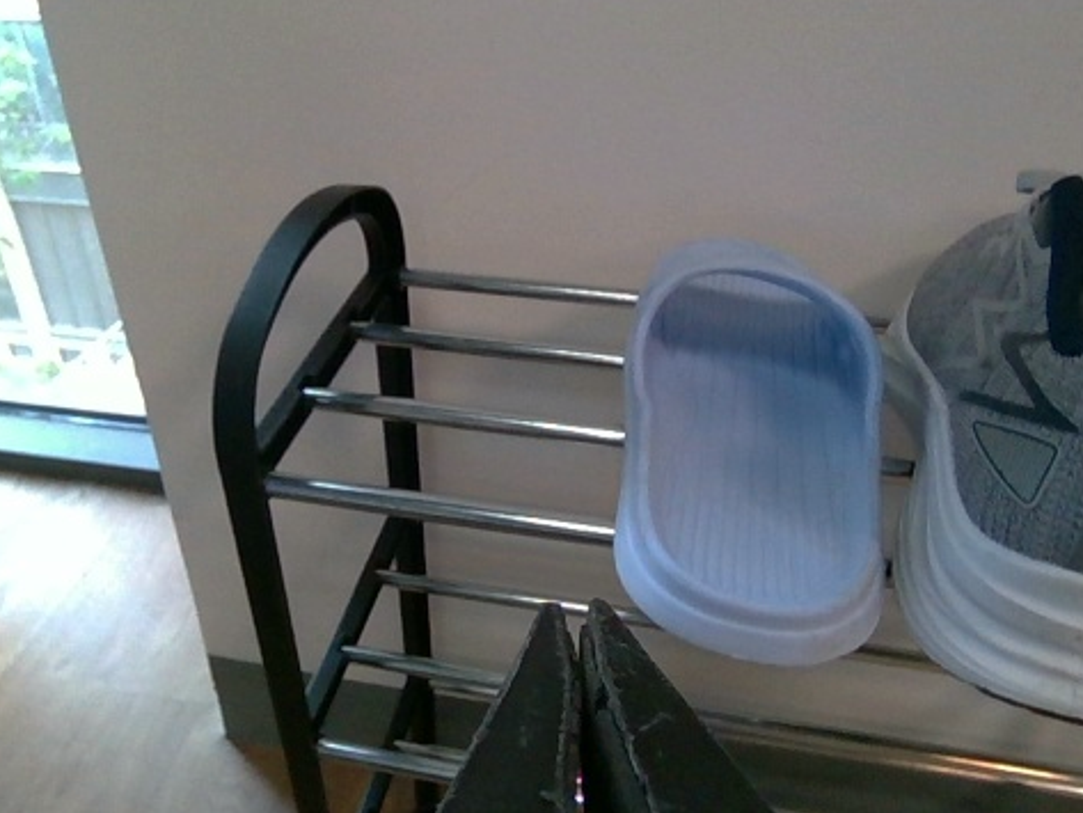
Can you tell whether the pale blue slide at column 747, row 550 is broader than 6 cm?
yes
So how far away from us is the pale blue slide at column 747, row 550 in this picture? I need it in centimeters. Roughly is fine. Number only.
28
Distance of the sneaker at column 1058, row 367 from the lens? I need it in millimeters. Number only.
237
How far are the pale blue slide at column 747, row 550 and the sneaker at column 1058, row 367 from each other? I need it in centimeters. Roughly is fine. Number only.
10
